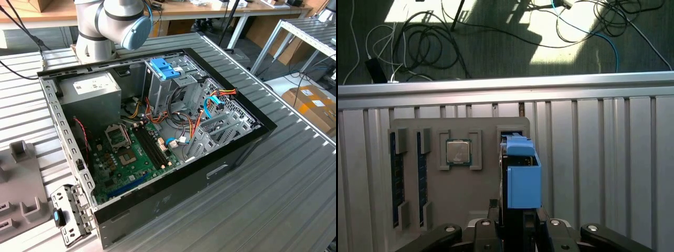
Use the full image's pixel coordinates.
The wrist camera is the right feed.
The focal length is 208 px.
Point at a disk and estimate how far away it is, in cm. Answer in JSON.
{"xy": [523, 176], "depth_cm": 11.6}
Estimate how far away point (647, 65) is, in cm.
113.6
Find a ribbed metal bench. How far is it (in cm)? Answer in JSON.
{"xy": [600, 157], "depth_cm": 31.6}
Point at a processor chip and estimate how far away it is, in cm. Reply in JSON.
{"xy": [458, 152], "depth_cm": 29.5}
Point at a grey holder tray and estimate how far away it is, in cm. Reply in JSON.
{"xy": [469, 194], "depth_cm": 31.0}
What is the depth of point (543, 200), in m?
0.320
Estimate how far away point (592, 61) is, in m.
1.136
